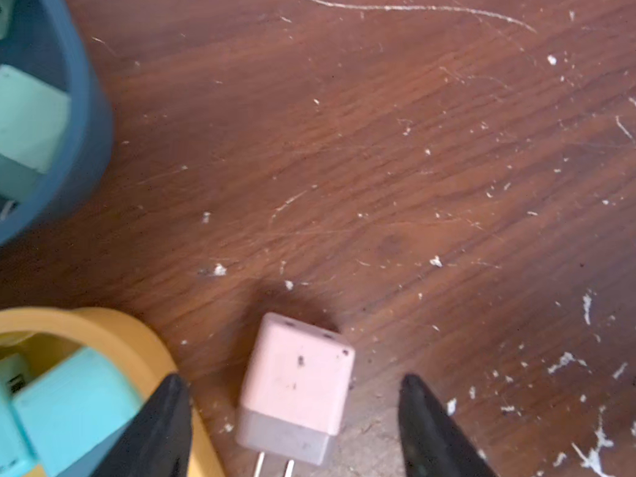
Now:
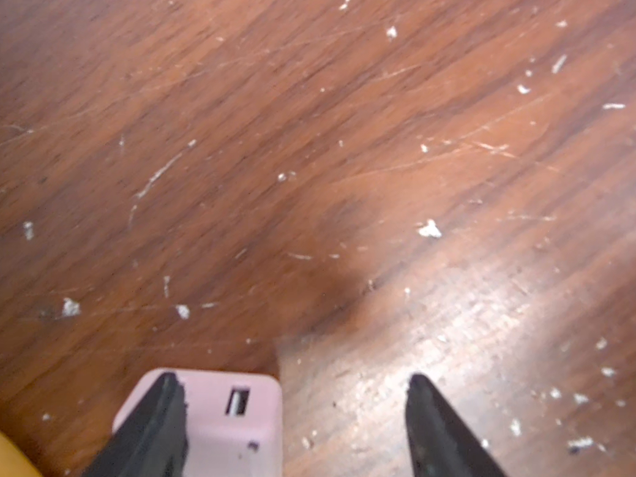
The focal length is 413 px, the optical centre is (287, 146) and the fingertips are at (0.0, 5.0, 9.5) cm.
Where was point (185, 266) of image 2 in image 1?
[295, 256]
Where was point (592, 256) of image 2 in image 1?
[518, 293]
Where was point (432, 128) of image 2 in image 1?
[442, 205]
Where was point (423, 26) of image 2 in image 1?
[443, 152]
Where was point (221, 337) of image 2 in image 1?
[309, 305]
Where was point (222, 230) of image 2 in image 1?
[321, 239]
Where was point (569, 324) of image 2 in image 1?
[505, 331]
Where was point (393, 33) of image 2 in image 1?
[428, 152]
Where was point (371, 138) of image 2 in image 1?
[411, 204]
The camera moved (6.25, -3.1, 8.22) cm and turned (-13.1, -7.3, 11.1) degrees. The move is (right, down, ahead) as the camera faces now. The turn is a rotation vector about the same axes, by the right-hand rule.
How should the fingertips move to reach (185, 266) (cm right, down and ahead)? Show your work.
Match in image 1: (295, 256)
Lens distortion: small
Corrected for the turn = (295, 256) rotated by (13.1, 7.3, -11.1) degrees = (359, 152)
Shift in x = 359 - 185 = 174 px
Pixels from centre = 359 - 287 = 72 px
Depth = (focal length * move right - pixels from centre * move ahead) / shift = (413 * 6.25 - 72 * 8.22) / 174 = (2581.25 - 591.84) / 174 = 1989.41 / 174 = 11.4 cm
Right of the camera: about -2.8 cm
Down from the camera: about 3.1 cm
Offset = (right, down, depth) - fingertips = (-2.8, 3.1, 11.4) - (0.0, 5.0, 9.5) = (-2.8, -1.9, 1.9) cm
If I closed now, would that point be between the fingertips? no
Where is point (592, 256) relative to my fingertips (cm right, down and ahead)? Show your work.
Match in image 1: (518, 293)
Lens distortion: small, but non-square pixels can throw off triangulation
Estimated depth: about 11.2 cm
Right of the camera: about 8.3 cm
Down from the camera: about 2.8 cm
Offset = (right, down, depth) - fingertips = (8.3, 2.8, 11.2) - (0.0, 5.0, 9.5) = (8.3, -2.2, 1.7) cm
If I closed now, would that point be between the fingertips? no
